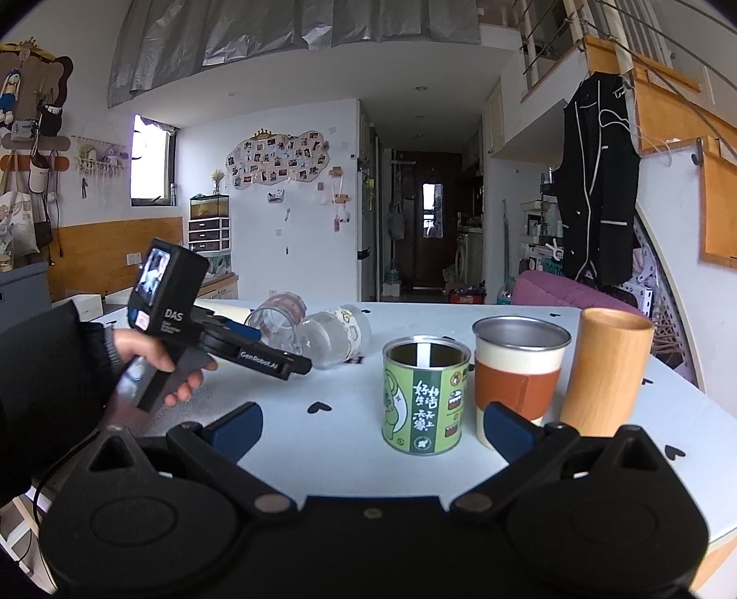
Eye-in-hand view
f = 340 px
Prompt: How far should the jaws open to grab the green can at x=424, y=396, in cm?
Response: That'd be about 6.5 cm.

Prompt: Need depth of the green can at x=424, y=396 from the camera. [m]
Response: 0.251 m.

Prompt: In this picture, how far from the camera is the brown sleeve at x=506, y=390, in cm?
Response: About 24.1 cm from the camera.

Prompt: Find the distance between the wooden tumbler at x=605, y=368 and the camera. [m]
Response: Approximately 0.218 m.

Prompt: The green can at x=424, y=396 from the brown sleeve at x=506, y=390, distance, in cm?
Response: Around 6.3 cm.

